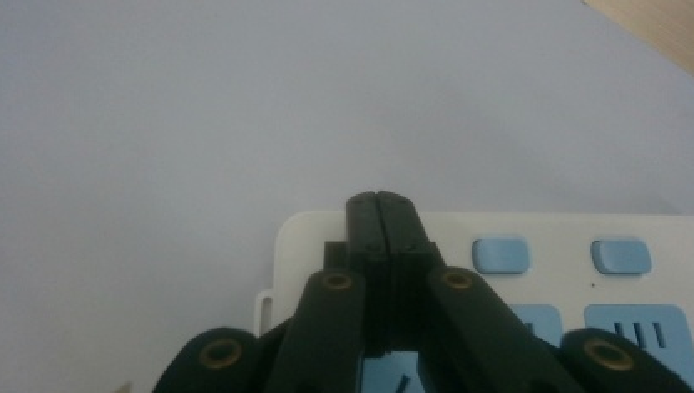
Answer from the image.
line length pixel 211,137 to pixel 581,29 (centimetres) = 20
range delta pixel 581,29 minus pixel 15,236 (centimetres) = 6
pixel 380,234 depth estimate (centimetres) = 9
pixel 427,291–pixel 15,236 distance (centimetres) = 16
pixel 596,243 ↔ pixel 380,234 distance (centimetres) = 9
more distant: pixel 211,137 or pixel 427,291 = pixel 211,137
